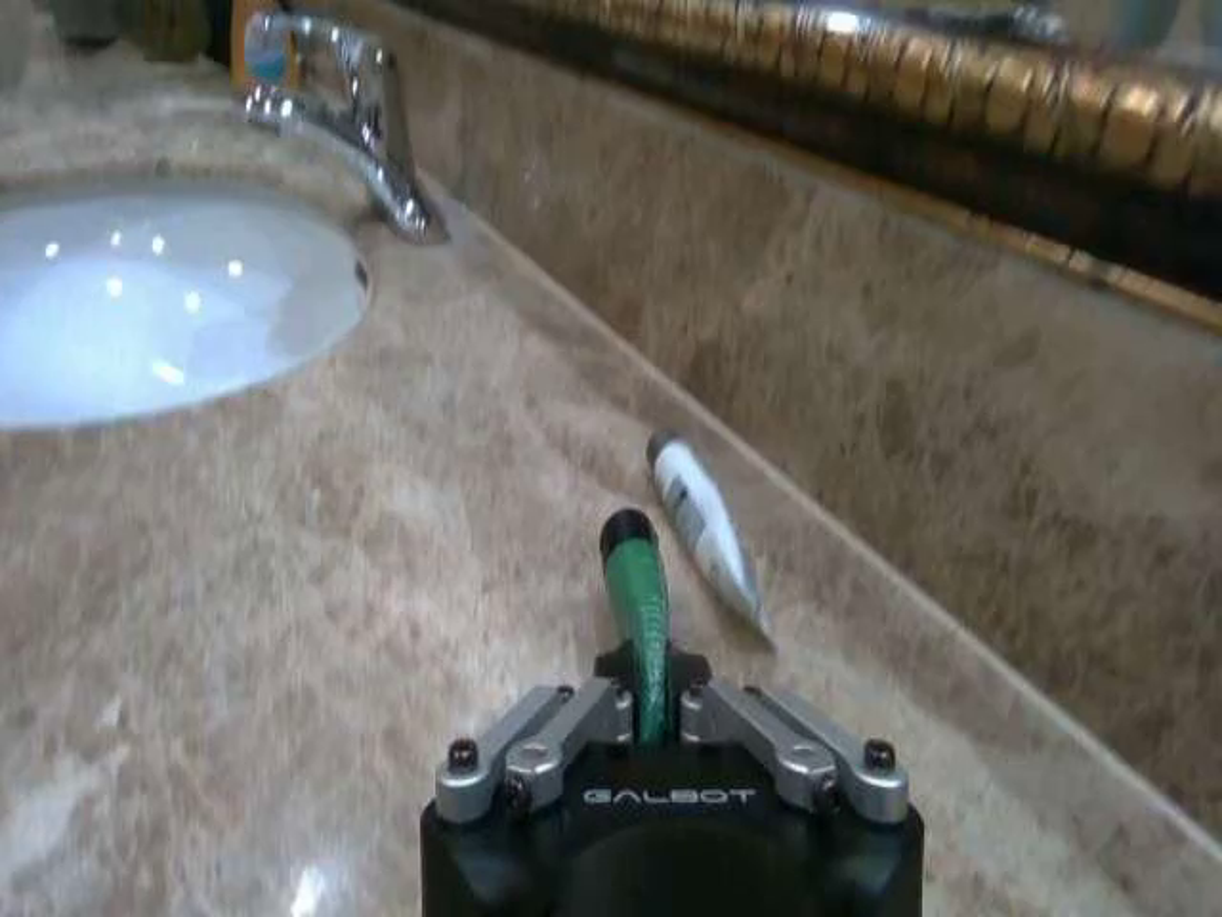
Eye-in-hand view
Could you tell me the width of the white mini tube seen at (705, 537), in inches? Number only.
1.0
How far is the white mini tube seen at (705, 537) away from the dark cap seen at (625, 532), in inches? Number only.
2.1
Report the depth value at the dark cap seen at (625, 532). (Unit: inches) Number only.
10.0
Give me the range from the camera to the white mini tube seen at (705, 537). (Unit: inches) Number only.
11.4
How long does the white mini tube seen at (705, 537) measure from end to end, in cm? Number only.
10.3
